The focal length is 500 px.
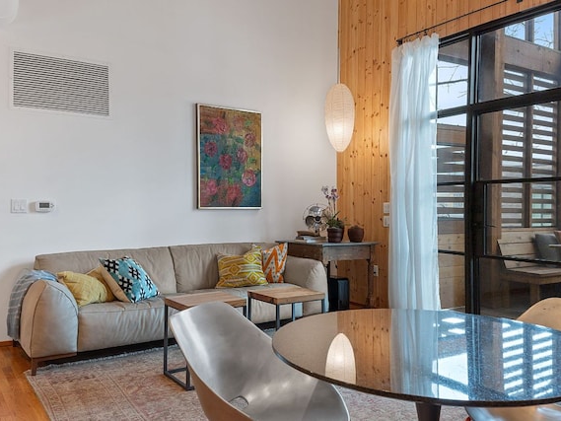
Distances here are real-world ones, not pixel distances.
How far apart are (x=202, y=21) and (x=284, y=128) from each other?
4.55ft

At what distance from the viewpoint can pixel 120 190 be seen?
4535 mm

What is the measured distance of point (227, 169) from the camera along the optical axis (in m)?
5.07

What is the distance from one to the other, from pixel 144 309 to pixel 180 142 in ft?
5.86

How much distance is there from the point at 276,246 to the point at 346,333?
3.14 meters

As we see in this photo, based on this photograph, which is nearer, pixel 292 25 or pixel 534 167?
pixel 534 167

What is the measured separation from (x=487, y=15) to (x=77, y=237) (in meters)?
3.97

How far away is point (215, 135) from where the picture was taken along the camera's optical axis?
5.01 m

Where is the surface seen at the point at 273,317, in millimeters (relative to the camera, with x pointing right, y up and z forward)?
(-59, -927, 4316)

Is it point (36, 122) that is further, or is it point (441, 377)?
point (36, 122)

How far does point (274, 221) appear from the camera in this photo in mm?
5469

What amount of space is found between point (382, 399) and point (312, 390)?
1.28 metres

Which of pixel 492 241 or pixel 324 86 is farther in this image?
pixel 324 86

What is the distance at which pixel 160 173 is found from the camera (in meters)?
4.74

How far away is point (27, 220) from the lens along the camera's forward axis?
4108 mm

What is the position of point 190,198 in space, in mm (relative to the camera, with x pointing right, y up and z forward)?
(-875, 115, 4910)

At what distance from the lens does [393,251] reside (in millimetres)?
4736

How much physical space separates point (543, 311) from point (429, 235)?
238 cm

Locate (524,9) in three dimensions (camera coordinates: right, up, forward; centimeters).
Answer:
(193, 159, 391)

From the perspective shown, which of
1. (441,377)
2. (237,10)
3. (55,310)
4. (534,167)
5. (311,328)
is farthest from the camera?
(237,10)

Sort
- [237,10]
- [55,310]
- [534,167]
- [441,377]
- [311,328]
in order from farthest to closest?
[237,10] → [534,167] → [55,310] → [311,328] → [441,377]

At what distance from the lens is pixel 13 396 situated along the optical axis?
2946 mm

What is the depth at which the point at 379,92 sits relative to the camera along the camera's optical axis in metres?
5.29
